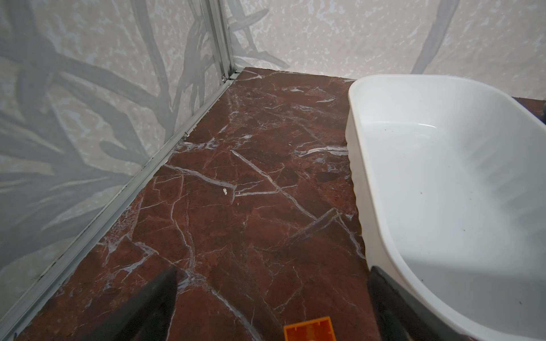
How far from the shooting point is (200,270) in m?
0.173

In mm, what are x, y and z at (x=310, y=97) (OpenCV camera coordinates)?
(67, -117, 333)

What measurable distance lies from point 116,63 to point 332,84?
1.099 ft

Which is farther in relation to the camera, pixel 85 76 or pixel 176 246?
pixel 85 76

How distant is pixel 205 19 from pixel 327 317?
0.479 metres

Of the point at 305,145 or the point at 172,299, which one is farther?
the point at 305,145

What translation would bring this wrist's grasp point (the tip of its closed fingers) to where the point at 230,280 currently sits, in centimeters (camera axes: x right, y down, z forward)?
(-3.5, 3.9, 7.2)

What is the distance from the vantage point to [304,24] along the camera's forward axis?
0.360 metres

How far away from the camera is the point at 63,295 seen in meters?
0.166

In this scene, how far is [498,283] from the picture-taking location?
0.152m

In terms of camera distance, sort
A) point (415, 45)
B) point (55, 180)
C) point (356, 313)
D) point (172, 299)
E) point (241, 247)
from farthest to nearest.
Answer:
point (415, 45), point (55, 180), point (241, 247), point (356, 313), point (172, 299)

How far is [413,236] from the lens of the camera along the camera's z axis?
179 millimetres

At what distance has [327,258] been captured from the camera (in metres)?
0.174

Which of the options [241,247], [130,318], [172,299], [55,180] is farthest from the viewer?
[55,180]

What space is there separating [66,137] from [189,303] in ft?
0.753

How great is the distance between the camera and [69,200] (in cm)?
23.4

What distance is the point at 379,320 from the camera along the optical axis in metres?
0.084

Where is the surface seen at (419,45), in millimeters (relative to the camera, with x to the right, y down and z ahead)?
(252, -198, 327)

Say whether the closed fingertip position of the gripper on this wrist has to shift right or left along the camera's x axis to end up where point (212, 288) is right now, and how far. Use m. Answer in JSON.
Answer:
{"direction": "left", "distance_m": 0.050}

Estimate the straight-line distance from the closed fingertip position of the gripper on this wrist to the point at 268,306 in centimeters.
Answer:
7.9

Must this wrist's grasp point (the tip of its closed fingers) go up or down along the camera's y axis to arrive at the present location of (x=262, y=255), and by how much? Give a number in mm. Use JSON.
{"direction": "down", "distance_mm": 23}

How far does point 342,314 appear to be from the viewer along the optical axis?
14.8cm

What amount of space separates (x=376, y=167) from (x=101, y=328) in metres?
0.251

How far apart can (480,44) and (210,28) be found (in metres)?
0.470

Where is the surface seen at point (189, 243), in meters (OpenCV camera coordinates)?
(-0.081, 0.067, 0.188)

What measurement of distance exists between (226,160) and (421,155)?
24.5 cm
